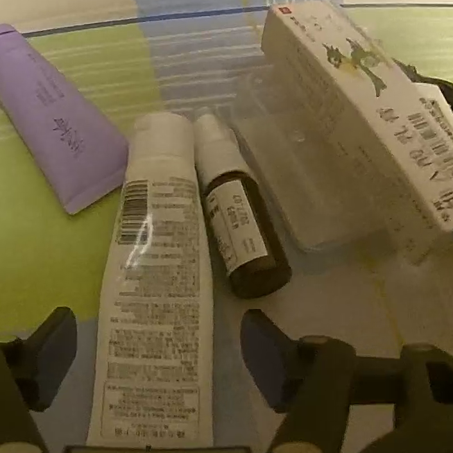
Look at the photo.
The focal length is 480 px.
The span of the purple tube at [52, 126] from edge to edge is 3.5 centimeters.
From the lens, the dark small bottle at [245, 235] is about 17.8 centimeters away.
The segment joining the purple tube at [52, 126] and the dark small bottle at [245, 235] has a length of 10.1 centimeters.
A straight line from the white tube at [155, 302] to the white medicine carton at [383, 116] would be 11.3 centimeters long.
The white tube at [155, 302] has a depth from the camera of 17.8 centimeters.
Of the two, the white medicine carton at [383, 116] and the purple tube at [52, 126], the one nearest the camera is the white medicine carton.
